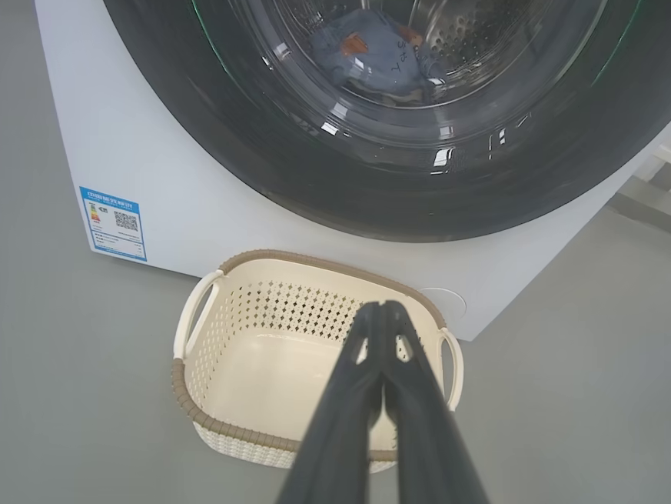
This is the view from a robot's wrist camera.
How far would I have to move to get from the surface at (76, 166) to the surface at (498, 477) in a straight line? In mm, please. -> 629 mm
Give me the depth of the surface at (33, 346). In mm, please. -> 455 mm
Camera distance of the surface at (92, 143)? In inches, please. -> 16.2 in
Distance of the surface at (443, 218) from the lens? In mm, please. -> 364 mm
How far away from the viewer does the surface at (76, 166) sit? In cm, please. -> 43.7 cm
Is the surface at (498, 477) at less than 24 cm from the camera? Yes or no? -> no
